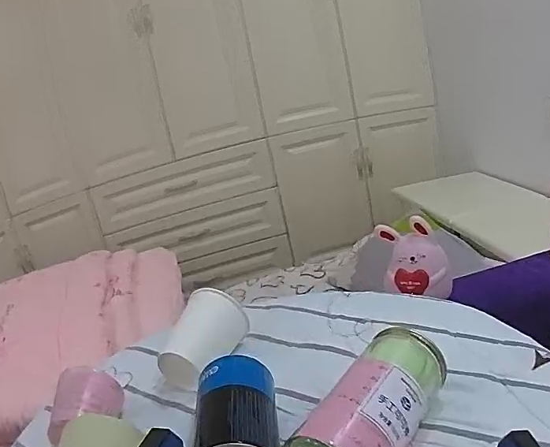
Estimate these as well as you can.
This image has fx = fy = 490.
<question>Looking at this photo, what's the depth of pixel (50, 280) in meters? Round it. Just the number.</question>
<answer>1.4</answer>
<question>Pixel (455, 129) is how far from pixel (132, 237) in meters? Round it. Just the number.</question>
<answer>1.5</answer>
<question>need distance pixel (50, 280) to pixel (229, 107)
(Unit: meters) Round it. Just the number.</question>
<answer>1.0</answer>
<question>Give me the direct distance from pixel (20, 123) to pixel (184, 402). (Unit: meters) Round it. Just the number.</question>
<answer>1.8</answer>
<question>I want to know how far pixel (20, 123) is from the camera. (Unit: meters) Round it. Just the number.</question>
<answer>1.9</answer>
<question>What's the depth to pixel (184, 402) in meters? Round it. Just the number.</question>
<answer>0.4</answer>
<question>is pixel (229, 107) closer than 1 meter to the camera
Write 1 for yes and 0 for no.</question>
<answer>0</answer>
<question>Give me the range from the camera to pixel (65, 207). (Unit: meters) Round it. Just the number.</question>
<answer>2.0</answer>
